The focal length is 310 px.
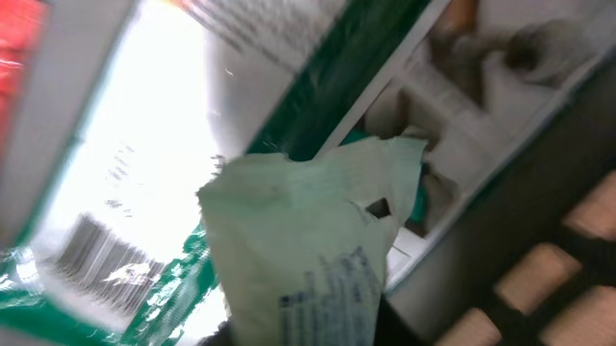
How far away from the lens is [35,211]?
4.59 inches

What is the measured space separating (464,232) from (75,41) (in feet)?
0.501

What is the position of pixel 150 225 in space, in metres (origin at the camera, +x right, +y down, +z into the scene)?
(-0.059, 0.019, 0.114)

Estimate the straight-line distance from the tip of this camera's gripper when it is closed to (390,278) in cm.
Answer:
4.7

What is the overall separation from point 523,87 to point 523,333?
0.083 metres

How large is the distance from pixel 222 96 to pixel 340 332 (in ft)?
0.249

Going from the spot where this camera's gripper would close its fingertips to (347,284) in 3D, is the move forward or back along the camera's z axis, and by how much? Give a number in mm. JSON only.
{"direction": "back", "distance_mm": 23}

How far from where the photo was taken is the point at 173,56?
0.318 feet

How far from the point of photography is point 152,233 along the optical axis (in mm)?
115

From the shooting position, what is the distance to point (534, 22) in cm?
9.6

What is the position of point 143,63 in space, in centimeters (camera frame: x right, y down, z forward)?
(-5.3, -3.5, 9.8)

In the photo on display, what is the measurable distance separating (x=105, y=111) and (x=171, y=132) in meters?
0.023

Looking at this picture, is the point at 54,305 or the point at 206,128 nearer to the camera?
the point at 206,128

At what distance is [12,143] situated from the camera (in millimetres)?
109

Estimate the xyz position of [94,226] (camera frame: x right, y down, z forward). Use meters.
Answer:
(-0.080, 0.020, 0.115)

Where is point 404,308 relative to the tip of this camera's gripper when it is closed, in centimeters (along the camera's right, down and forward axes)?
(4.1, 2.4, 3.8)

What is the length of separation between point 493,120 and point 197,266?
0.120 metres

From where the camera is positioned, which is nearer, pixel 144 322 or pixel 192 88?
pixel 192 88

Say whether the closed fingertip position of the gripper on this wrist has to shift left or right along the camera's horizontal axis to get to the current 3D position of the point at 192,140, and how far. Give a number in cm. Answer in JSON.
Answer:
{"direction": "left", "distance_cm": 3.9}

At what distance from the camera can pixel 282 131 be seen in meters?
0.104

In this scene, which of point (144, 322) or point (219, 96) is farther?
point (144, 322)

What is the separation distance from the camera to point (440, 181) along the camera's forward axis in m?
0.113

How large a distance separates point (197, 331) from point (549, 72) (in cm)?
16.2

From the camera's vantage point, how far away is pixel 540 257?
4.48 inches

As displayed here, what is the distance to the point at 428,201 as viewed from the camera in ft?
0.378
